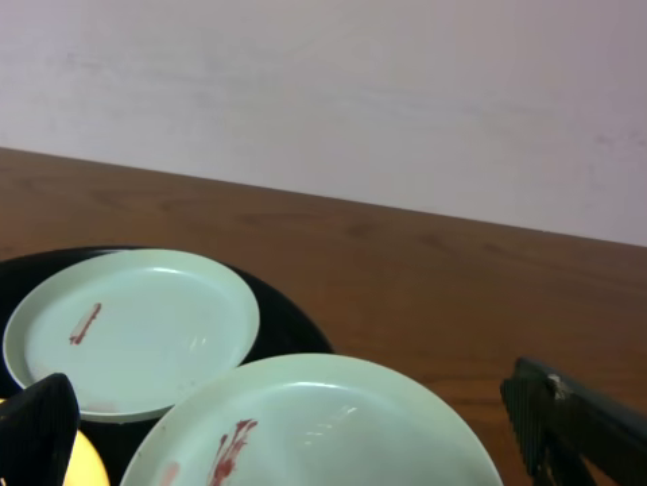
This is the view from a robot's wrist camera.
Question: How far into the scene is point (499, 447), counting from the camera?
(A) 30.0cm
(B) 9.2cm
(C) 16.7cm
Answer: A

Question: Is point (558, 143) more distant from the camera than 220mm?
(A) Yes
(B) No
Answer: A

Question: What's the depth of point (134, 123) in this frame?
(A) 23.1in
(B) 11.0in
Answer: A

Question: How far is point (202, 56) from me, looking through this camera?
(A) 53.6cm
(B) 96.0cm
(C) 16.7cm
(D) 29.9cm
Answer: A

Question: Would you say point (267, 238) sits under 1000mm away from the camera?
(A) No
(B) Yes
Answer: B

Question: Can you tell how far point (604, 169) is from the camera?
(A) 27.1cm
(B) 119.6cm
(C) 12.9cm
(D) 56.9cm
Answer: D

